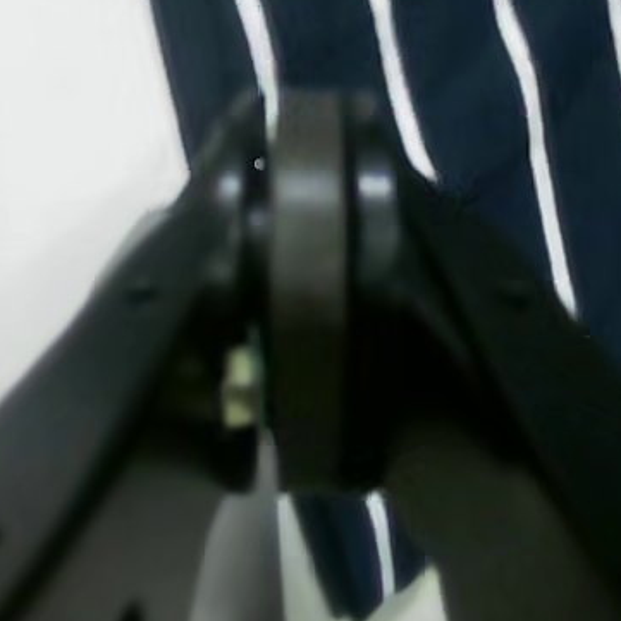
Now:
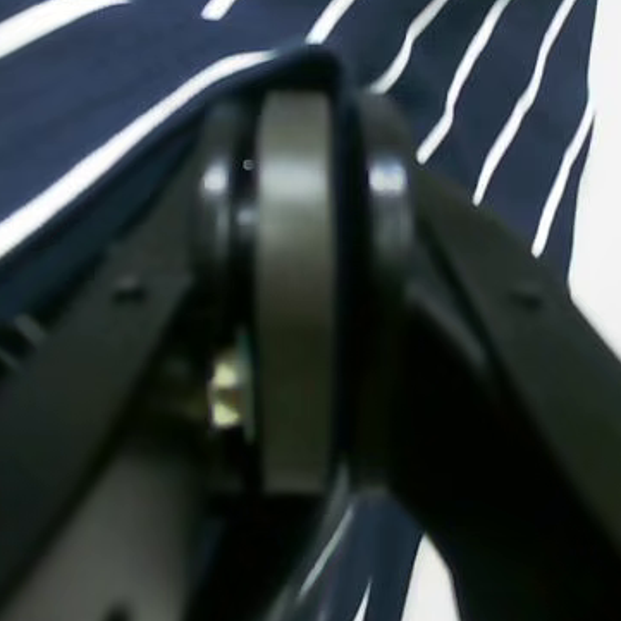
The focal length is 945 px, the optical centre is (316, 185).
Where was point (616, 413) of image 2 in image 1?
on the gripper
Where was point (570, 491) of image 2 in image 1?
on the gripper
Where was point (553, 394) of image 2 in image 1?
on the gripper
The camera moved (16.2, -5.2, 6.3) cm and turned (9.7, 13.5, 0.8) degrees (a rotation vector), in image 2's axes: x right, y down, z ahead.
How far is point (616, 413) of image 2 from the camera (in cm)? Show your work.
In image 1: it moves with the camera, so can't triangulate
Depth ≈ 7.0 cm
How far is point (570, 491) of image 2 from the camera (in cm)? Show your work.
In image 1: it moves with the camera, so can't triangulate
Depth ≈ 6.3 cm
